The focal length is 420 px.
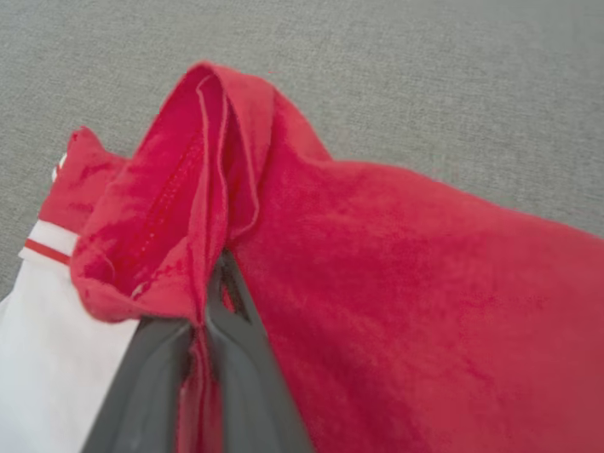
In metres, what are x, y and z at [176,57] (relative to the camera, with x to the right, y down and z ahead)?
(-0.070, -0.095, 0.229)

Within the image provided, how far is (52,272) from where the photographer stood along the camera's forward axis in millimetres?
143

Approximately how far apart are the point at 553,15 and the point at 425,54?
0.077 meters

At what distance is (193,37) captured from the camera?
0.782 ft

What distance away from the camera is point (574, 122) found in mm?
208

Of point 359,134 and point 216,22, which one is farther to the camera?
point 216,22

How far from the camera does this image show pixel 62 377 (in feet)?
0.407

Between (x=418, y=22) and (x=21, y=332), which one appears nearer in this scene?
(x=21, y=332)

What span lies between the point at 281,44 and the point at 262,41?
0.011m

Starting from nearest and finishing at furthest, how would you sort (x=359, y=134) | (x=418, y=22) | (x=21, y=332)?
1. (x=21, y=332)
2. (x=359, y=134)
3. (x=418, y=22)

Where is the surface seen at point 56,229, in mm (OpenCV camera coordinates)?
(-96, 1, 150)

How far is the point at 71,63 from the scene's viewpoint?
0.227m

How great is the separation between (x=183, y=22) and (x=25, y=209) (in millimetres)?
146

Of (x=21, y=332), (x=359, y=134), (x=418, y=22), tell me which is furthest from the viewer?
(x=418, y=22)

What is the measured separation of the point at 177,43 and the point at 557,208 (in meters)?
0.203

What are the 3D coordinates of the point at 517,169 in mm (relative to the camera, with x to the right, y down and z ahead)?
(87, -23, 192)

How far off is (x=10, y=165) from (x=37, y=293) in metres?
0.091

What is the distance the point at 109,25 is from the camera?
0.245 metres

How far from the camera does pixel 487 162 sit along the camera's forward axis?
194 mm

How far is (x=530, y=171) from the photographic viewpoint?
0.631 ft

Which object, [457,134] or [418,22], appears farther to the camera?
[418,22]

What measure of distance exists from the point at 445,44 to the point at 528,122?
0.062 m

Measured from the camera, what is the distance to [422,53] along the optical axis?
0.232m
